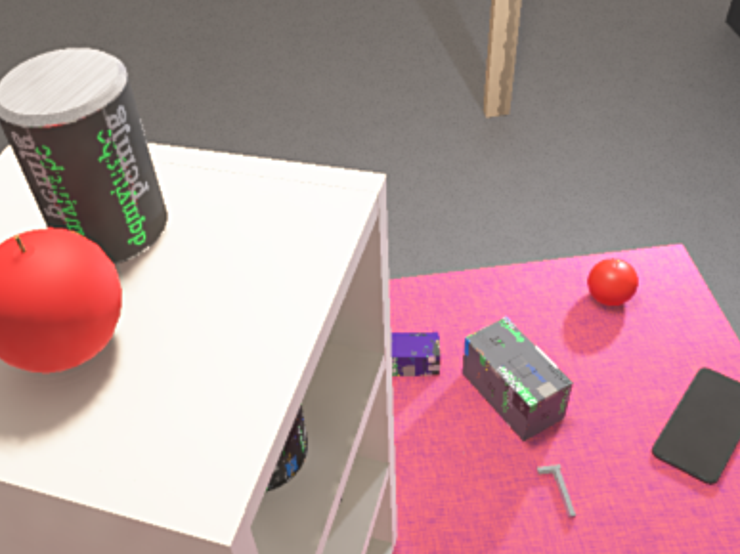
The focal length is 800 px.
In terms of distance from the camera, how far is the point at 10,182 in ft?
1.781

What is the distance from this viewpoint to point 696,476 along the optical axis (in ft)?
3.048

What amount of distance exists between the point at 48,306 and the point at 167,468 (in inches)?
3.84

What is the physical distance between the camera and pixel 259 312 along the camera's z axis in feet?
1.468

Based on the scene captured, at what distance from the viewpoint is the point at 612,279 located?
1082 mm

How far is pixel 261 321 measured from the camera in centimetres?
44.2

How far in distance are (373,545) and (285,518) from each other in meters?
0.361

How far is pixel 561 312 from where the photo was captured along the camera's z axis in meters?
1.118

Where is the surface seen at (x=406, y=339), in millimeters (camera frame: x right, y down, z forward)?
(46, 81, 1041)

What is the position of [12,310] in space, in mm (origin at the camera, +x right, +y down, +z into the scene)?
(-173, 16, 373)

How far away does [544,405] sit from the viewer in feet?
3.086

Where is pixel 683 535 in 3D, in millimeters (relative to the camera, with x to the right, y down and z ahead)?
(338, 281, 886)

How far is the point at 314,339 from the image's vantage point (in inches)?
17.01

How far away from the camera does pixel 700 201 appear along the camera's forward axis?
2.288 metres
